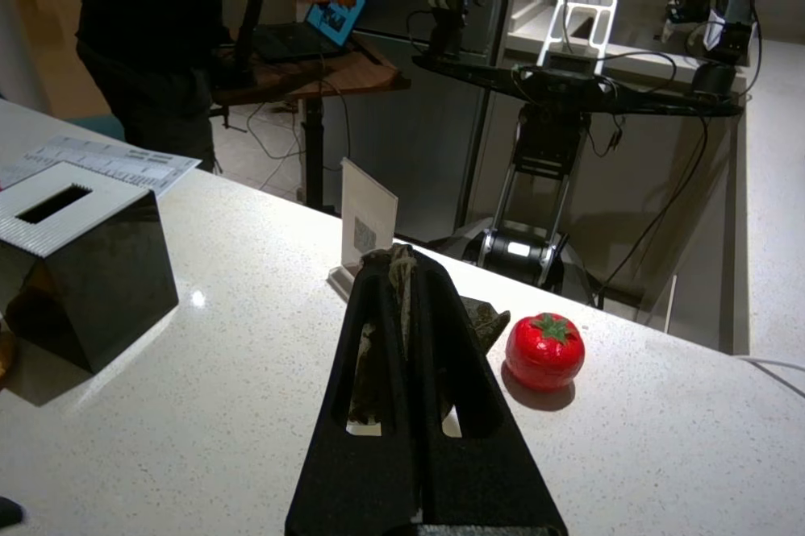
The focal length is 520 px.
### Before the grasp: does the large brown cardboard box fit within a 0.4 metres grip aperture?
large brown cardboard box not found

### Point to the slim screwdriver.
not in frame

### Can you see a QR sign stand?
yes

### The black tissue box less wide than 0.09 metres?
no

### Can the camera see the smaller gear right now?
no

